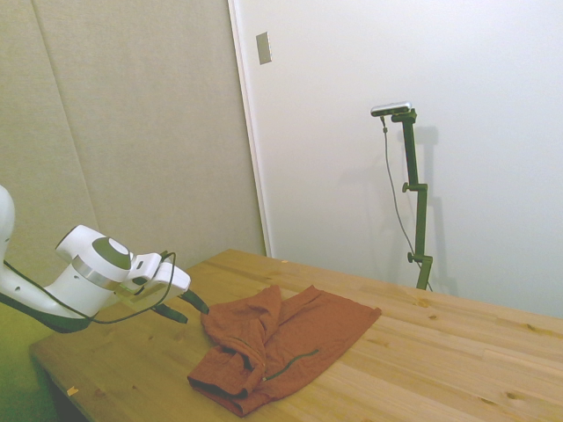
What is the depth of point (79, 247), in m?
0.652
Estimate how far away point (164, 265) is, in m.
0.752
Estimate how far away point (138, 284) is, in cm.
73.2
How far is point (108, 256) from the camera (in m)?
0.631
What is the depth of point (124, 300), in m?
0.821
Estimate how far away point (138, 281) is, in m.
0.729
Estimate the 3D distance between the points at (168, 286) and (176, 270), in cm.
3.7
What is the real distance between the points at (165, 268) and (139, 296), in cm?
12.6
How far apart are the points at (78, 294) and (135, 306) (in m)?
0.241
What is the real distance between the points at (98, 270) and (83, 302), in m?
0.061
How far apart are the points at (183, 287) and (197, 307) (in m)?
0.087
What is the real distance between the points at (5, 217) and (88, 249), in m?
0.178
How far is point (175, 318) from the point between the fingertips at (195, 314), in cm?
5.4
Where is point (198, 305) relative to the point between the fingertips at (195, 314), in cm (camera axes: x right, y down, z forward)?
1.8, -3.4, -4.6
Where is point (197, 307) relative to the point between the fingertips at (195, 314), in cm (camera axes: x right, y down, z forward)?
1.6, -3.1, -4.9
